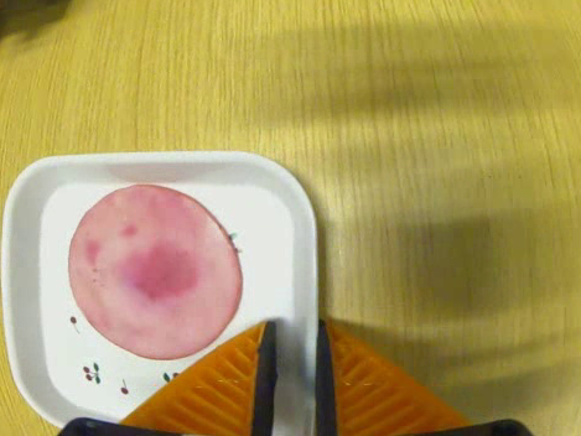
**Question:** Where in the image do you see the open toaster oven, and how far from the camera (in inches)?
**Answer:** Open toaster oven not visible.

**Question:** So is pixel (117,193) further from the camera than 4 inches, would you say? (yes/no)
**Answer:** Yes.

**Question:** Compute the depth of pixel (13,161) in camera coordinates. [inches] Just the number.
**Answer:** 7.3

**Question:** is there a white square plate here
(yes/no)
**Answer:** Yes.

